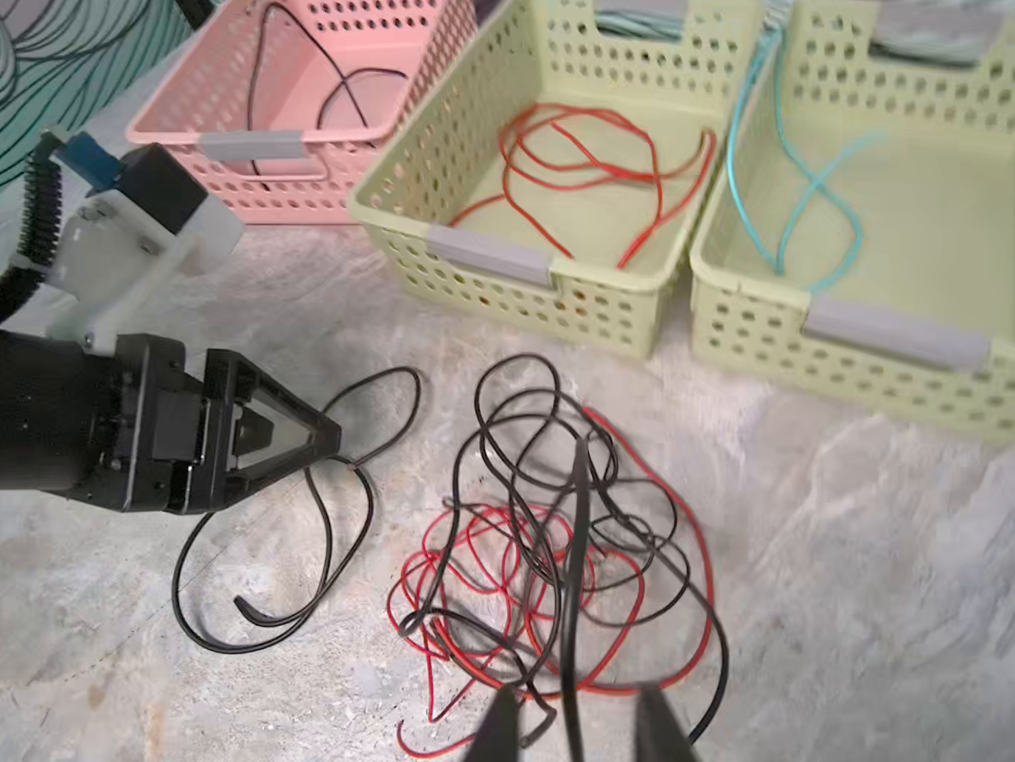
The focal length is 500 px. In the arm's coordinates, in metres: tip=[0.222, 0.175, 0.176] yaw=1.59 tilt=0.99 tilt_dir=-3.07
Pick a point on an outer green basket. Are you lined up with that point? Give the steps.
Outer green basket: at (979, 288)
Going straight down, the gripper lands at: (605, 729)
Error right in the image ≈ 0.265 m
Error up in the image ≈ 0.242 m
Image right, in the arm's axes = (cos(yaw), sin(yaw)) = (cos(1.59), sin(1.59)) = (-0.019, 1.000)
Image up, in the arm's axes = (-sin(yaw), cos(yaw)) = (-1.000, -0.019)
Move = error right × image right + error up × image up = 0.265 × (-0.019, 1.000) + 0.242 × (-1.000, -0.019) = (-0.247, 0.260) m
New position = tip + move = (0.222, 0.175) + (-0.247, 0.260) = (-0.025, 0.435) m
Length of the move = √((-0.247)² + 0.260²) = 0.359 m
Lined up (within 0.02 m)? 0.359 ≥ 0.02, so no
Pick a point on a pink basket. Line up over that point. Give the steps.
Pink basket: at (281, 153)
Going straight down, the gripper lands at: (605, 729)
Error right in the image ≈ -0.215 m
Error up in the image ≈ 0.334 m
Image right, in the arm's axes = (cos(yaw), sin(yaw)) = (cos(1.59), sin(1.59)) = (-0.019, 1.000)
Image up, in the arm's axes = (-sin(yaw), cos(yaw)) = (-1.000, -0.019)
Move = error right × image right + error up × image up = -0.215 × (-0.019, 1.000) + 0.334 × (-1.000, -0.019) = (-0.330, -0.221) m
New position = tip + move = (0.222, 0.175) + (-0.330, -0.221) = (-0.108, -0.046) m
Length of the move = √((-0.330)² + (-0.221)²) = 0.397 m
Lined up to begin with (within 0.02 m)? 0.397 ≥ 0.02, so no
